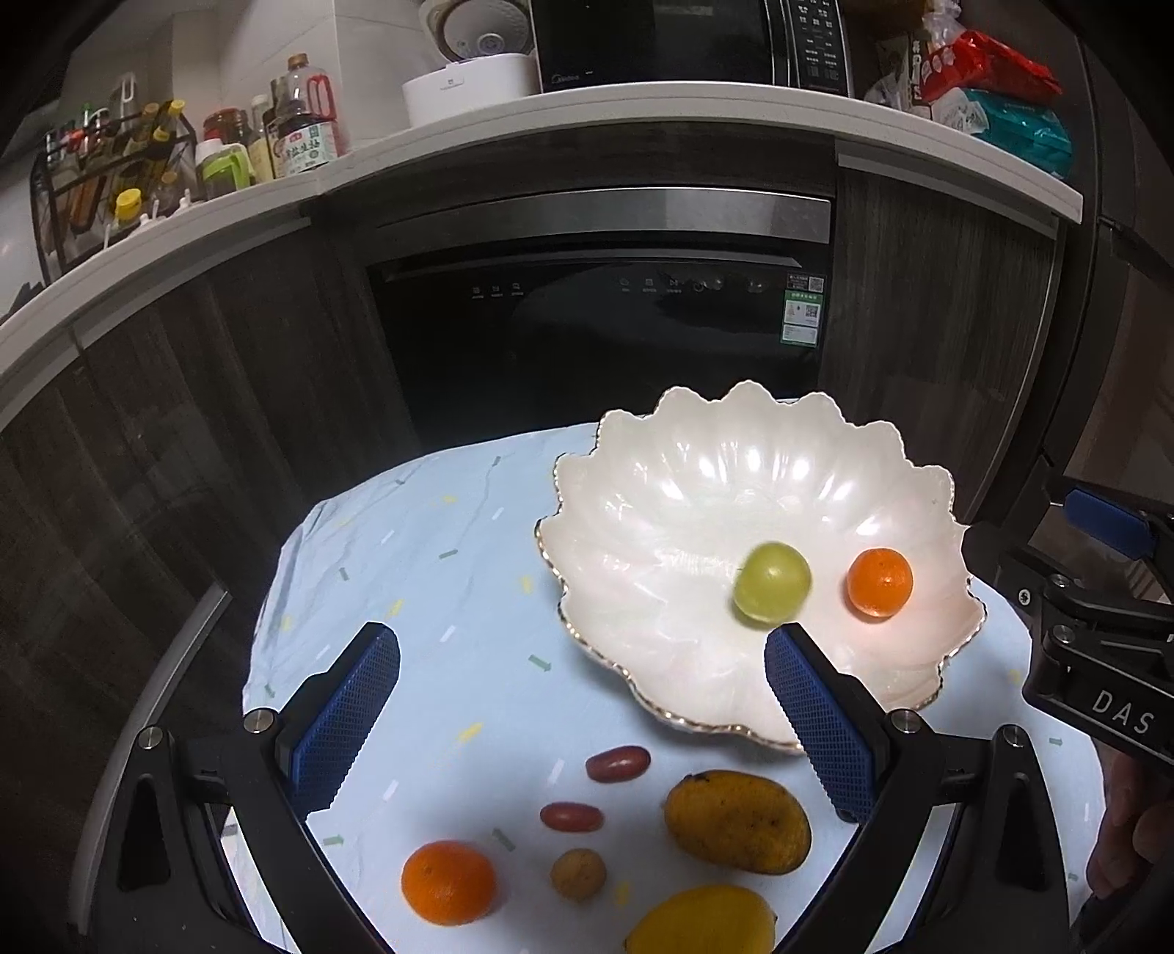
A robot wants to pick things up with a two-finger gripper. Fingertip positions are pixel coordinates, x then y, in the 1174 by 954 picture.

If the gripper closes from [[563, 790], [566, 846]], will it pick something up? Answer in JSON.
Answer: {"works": true}

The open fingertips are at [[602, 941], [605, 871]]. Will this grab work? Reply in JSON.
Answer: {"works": false, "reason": "misses"}

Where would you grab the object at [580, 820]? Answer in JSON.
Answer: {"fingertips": [[572, 784], [573, 852]]}

